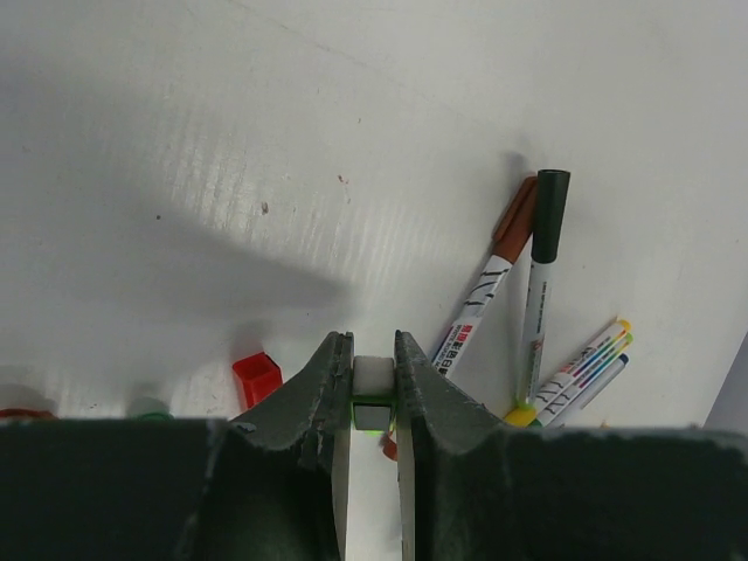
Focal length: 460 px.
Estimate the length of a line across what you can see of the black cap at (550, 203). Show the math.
Physical size ≈ 4.0 cm
Endpoints: (545, 262), (554, 170)
Size in pixels = √((554 - 545)² + (262 - 170)²) = 92 px
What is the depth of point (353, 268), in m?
0.16
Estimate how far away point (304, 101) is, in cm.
13.1
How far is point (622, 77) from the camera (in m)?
0.22
